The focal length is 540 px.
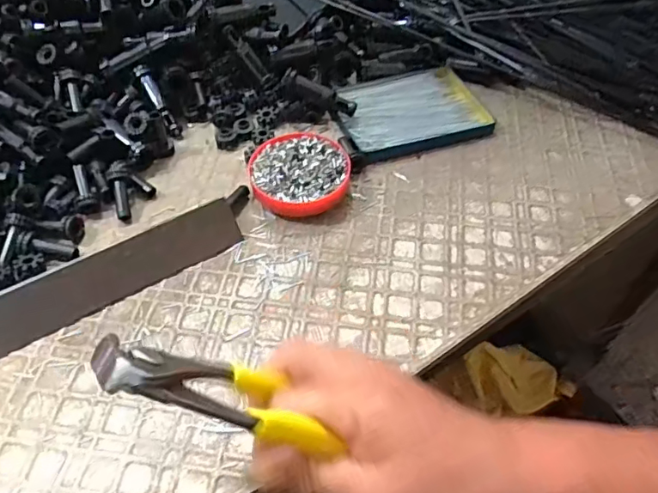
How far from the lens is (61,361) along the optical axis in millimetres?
336

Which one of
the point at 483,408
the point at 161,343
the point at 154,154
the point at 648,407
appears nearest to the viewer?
the point at 161,343

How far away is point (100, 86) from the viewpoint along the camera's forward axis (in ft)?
1.60

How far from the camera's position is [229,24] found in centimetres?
50.2

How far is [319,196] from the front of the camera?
407mm

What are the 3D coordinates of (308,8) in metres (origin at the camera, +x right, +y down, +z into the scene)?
(-0.021, -0.247, 0.563)

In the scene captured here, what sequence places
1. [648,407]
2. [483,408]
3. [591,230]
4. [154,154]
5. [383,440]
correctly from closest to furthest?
[383,440]
[591,230]
[154,154]
[483,408]
[648,407]

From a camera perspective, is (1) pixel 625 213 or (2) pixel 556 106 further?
(2) pixel 556 106

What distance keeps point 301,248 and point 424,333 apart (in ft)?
0.36

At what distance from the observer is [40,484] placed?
28.8 cm

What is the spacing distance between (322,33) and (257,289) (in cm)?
28.3

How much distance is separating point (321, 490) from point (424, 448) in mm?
47

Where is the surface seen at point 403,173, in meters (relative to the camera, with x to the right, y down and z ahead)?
(0.062, -0.061, 0.454)

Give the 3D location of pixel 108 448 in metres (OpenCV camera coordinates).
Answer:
(-0.122, 0.112, 0.301)

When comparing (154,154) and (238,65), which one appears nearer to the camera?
(154,154)

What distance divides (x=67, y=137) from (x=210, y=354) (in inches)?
8.44

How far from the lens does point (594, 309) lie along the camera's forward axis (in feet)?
3.44

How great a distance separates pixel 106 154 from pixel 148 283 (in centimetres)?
13.6

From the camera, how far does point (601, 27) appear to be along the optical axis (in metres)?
0.56

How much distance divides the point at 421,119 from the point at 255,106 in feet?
0.50

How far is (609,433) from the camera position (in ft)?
0.85

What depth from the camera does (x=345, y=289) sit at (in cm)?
37.3

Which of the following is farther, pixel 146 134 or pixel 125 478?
pixel 146 134
